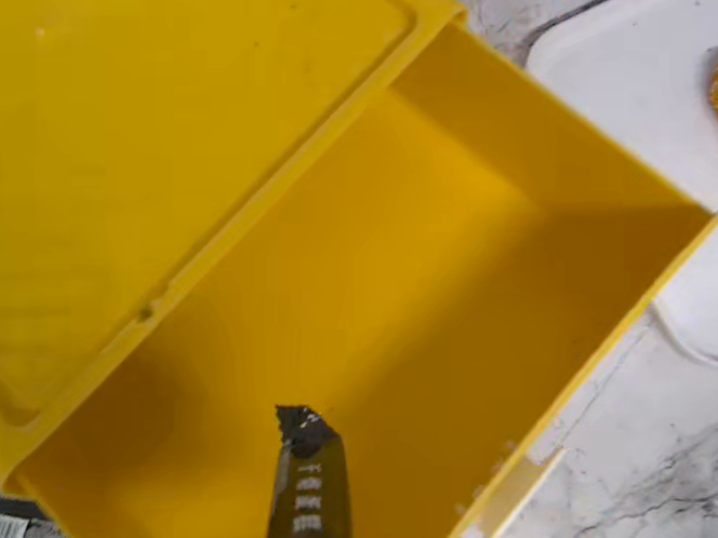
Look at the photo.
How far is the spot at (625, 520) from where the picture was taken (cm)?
38.1 centimetres from the camera.

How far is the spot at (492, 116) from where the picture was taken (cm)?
25.3 centimetres from the camera.

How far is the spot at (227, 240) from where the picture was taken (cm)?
20.3 centimetres from the camera.

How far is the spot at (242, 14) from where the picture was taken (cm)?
22.5 centimetres from the camera.

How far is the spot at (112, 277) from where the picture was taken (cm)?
20.0 centimetres from the camera.

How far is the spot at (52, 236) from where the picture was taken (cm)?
20.4 centimetres from the camera.

